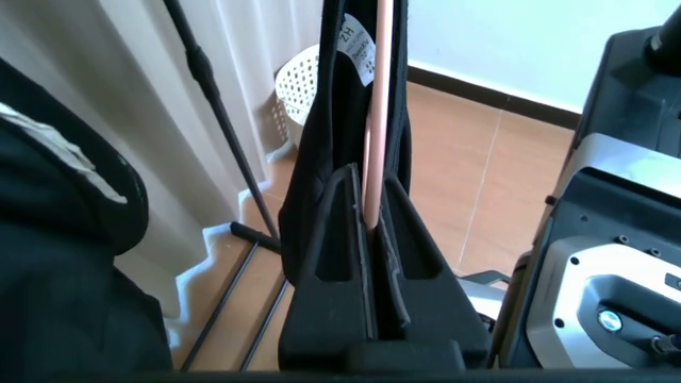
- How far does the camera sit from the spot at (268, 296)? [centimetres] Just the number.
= 116.6
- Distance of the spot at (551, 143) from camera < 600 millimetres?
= no
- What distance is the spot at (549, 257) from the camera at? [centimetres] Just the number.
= 32.0
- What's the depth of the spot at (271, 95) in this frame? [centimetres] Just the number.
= 116.5
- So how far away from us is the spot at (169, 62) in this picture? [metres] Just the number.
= 0.731
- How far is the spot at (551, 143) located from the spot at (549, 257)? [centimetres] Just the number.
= 135.0
